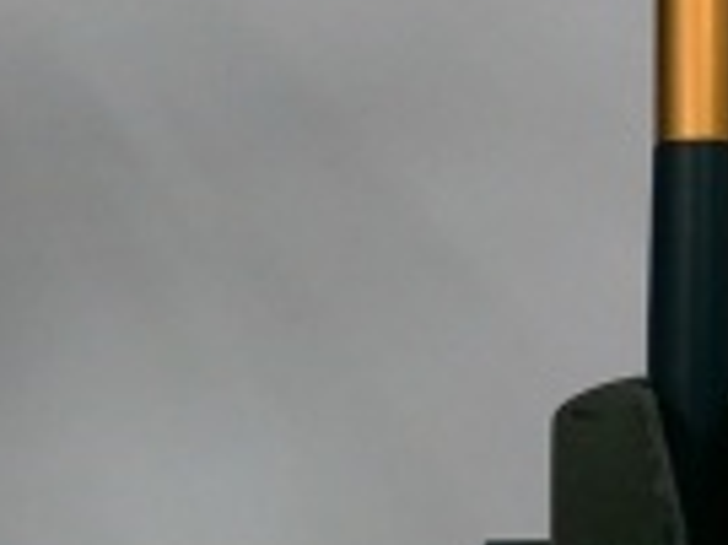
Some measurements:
Q1. How much further from the lens than the point at x=692, y=45 is the point at x=342, y=472?
1) 0.163 m 2) 0.343 m 3) 0.077 m
A1. 1

Q2. how far is it the point at x=574, y=304 to the point at x=417, y=213
1) 0.109 m 2) 0.023 m 3) 0.010 m 4) 0.050 m
A2. 4

Q3. Measure how much further back the point at x=326, y=94 is relative to the point at x=574, y=304.
1) 0.069 m 2) 0.038 m
A3. 1

Q4. Quick check: how far is the point at x=692, y=45 from the point at x=342, y=472?
1) 0.412 m 2) 0.114 m 3) 0.175 m 4) 0.269 m
A4. 3

Q5. Depth of the point at x=471, y=240 from the viewer?
1) 0.287 m 2) 0.127 m 3) 0.191 m 4) 0.085 m
A5. 1

Q6. distance from camera to the point at x=417, y=213?
1) 0.296 m 2) 0.463 m
A6. 1

Q7. Can you tell how far the point at x=628, y=148 is from the camera?
1) 1.234 m 2) 0.608 m 3) 0.299 m 4) 2.505 m
A7. 3

